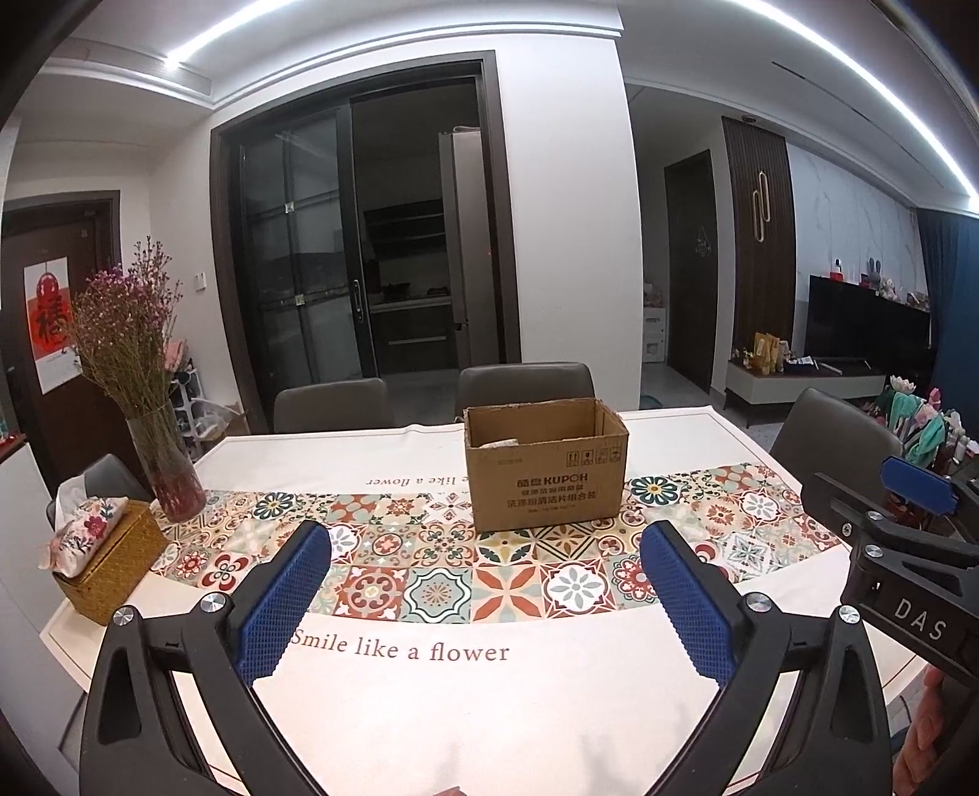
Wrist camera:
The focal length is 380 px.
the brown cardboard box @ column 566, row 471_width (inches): 8.8
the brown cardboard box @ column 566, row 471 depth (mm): 514
